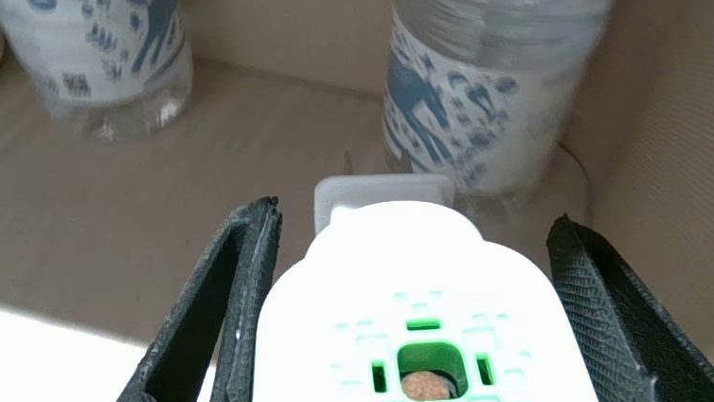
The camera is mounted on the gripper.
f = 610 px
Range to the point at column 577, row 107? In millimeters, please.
253 mm
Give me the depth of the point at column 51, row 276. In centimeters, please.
23.4 cm
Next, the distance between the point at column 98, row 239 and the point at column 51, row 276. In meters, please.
0.022 m
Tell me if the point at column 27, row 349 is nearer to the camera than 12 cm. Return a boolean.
false
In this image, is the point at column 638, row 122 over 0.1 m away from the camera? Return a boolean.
true
